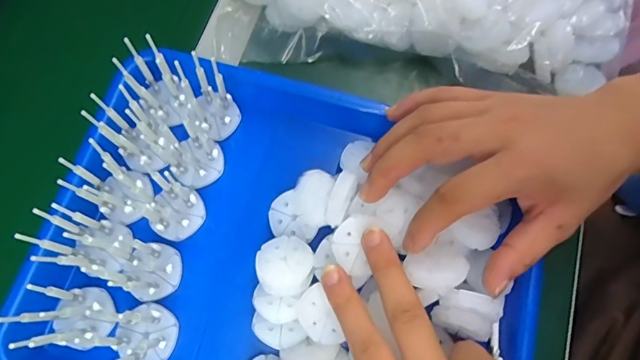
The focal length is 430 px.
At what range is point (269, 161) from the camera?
34.4 centimetres

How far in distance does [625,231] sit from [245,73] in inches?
15.60

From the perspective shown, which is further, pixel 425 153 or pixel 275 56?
pixel 275 56

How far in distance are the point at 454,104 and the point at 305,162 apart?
126 mm

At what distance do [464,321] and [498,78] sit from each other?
19.3cm

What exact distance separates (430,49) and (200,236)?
0.779 feet

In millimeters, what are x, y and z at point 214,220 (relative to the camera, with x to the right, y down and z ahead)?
(-82, 32, 334)

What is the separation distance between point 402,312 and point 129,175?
21.6cm

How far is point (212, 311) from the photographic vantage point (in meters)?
0.316

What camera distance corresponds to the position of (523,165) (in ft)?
0.782

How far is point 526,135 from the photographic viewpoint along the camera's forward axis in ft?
0.815

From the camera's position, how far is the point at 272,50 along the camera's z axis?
0.359 meters

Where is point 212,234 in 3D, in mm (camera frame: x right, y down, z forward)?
(-84, 42, 333)

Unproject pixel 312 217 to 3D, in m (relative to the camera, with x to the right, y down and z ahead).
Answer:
(-0.005, 0.026, 0.296)

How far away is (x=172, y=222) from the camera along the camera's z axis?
0.999 ft

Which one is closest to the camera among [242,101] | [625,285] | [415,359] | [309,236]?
[415,359]

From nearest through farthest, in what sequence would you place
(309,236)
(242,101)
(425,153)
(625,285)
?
1. (425,153)
2. (309,236)
3. (242,101)
4. (625,285)

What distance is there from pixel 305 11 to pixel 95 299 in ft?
0.850

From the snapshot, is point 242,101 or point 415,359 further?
point 242,101

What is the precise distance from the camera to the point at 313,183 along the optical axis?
0.300 metres

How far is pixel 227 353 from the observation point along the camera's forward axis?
11.99 inches

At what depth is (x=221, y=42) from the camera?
0.362 m
